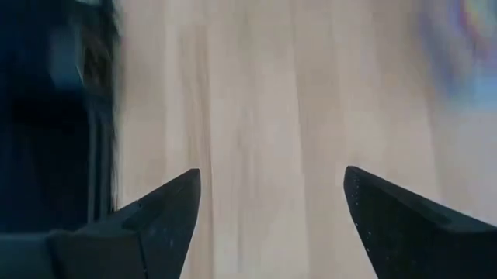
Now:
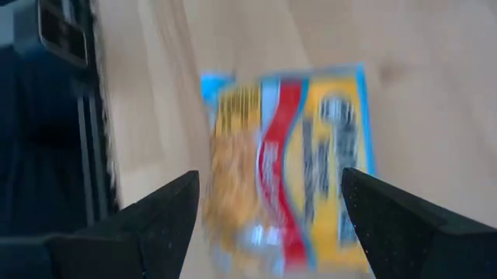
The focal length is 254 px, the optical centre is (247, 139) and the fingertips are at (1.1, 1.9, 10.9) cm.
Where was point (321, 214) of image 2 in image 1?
out of view
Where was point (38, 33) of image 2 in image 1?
[76, 67]
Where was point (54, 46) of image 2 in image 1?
[87, 78]
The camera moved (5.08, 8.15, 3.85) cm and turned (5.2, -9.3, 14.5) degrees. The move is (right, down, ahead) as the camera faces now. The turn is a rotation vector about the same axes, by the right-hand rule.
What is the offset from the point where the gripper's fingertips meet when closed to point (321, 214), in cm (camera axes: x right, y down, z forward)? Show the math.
In image 1: out of view, so can't triangulate
Estimated depth ≈ 15.4 cm
Right of the camera = (x - centre x) · depth / focal length = (321 - 247) · 15.4 / 254 = 4.5 cm
Down from the camera = (y - centre y) · depth / focal length = (214 - 139) · 15.4 / 254 = 4.5 cm
From the fingertips = (right, down, depth) - fingertips = (4.5, 4.5, 15.4) - (1.1, 1.9, 10.9) = (3.4, 2.6, 4.5) cm
Between the fingers? no
